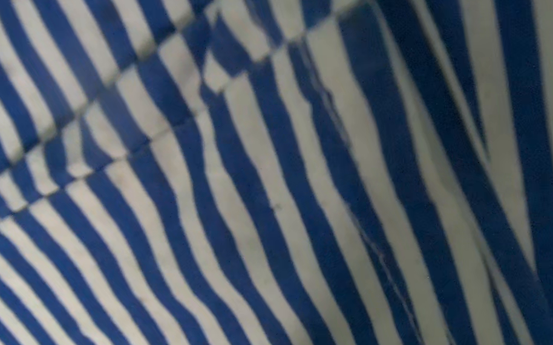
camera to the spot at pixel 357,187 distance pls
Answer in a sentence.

From the lens, the spot at pixel 357,187 is about 0.075 metres away.

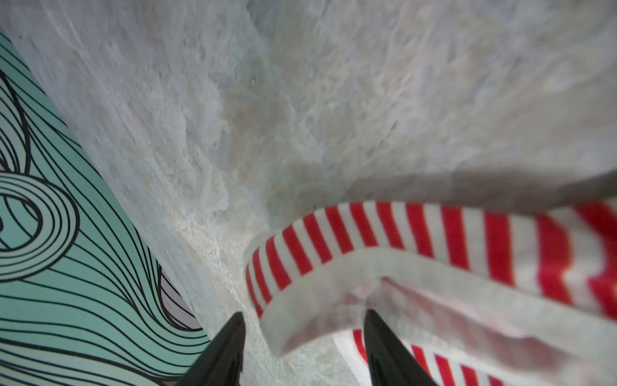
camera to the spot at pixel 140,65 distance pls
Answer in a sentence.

From the lens, the spot at pixel 140,65 is about 0.127 metres away.

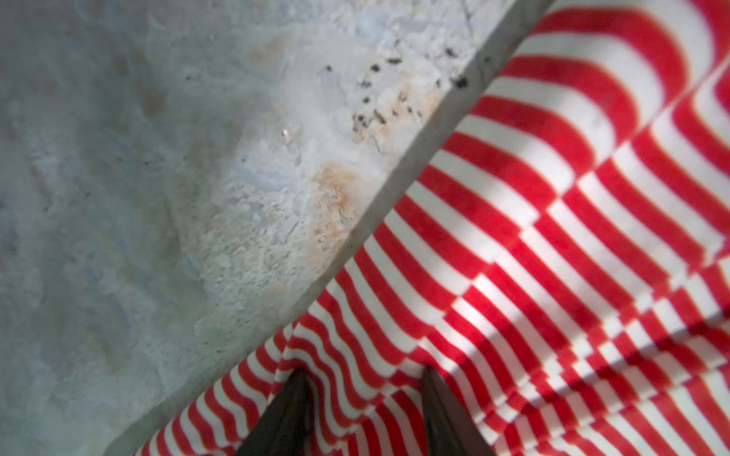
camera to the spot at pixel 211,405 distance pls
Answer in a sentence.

From the lens, the spot at pixel 211,405 is about 0.097 metres away.

